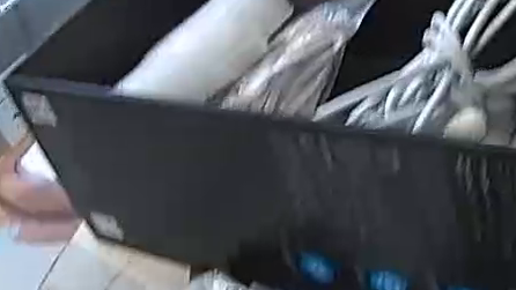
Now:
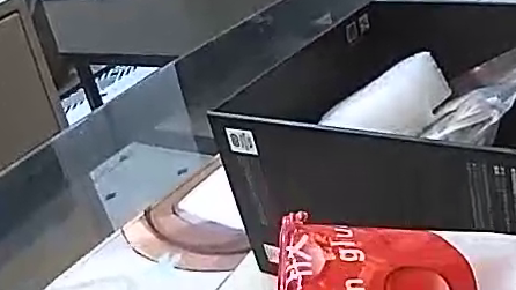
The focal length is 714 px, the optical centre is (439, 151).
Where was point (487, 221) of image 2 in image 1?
[307, 200]
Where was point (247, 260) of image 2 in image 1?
[81, 229]
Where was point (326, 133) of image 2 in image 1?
[116, 100]
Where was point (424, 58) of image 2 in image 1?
out of view
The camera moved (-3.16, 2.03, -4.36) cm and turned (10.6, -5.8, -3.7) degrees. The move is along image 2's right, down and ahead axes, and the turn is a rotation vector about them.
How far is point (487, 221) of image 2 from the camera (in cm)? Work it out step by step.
In image 1: (307, 200)
Lens distortion: small
With the camera's turn undone = (307, 200) rotated by (-10.6, 5.8, 3.7) degrees = (371, 328)
Shift in x = 371 − 487 = -116 px
Pixels from centre = 371 − 439 = -68 px
Depth = (focal length × move right − pixels from centre × move ahead) ÷ shift = (714 × (-3.16) − (-68) × (-4.36)) ÷ (-116) = (-2256.24 − 296.48) ÷ (-116) = -2552.72 ÷ (-116) = 22.0 cm
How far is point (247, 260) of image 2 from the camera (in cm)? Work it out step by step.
In image 1: (81, 229)
Lens distortion: too large to triangulate
Depth by eye ≈ 29.3 cm
